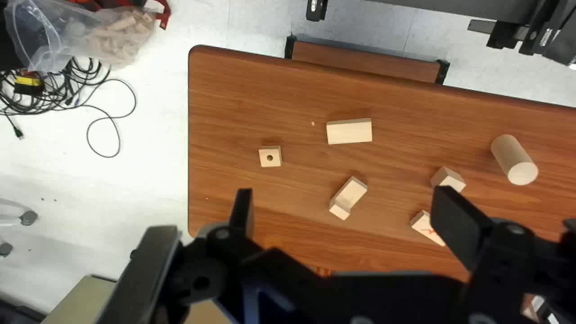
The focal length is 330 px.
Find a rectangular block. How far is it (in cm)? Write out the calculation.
Location: (351, 131)
Edge pixels: (326, 133), (371, 129)
Apparent size = sqrt((371 - 326)**2 + (133 - 129)**2) = 45 px
True size ~ 5.9 cm
Distance from the camera = focal length * true size / apparent size = 330 * 5.9 / 45 = 43.3 cm
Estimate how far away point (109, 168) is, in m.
1.539
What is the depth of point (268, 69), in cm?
45.3
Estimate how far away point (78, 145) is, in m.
1.511
